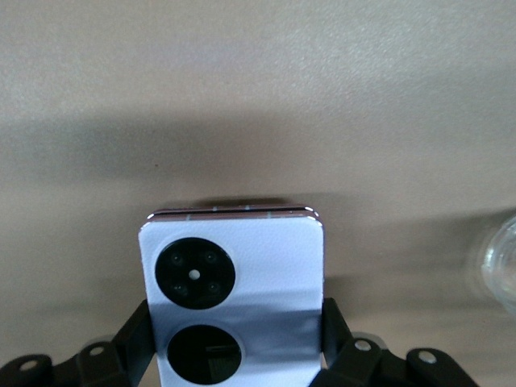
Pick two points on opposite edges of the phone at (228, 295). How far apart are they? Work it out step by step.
True span ≈ 7.0 cm
Edge pixels: (147, 295), (322, 295)
Apparent span = 322 - 147 = 175 px
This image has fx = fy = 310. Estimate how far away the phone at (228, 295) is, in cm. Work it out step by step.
Distance = focal length · true span / apparent span = 310 · 7.0 / 175 = 12.4 cm
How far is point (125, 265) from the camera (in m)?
0.157
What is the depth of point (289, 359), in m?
0.131
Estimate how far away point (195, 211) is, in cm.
12.6
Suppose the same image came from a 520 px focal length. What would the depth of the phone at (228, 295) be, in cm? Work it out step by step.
Distance = focal length · true span / apparent span = 520 · 7.0 / 175 = 20.8 cm
